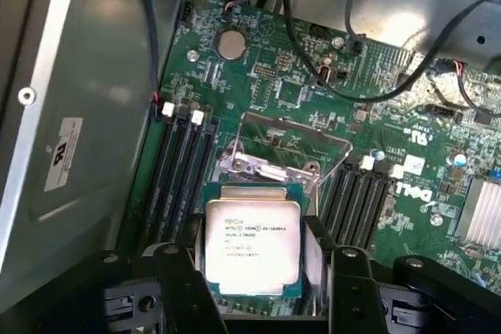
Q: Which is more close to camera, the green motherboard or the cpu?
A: The cpu.
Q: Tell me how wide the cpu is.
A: About 3.8 centimeters.
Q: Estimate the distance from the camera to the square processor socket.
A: About 24.3 centimeters.
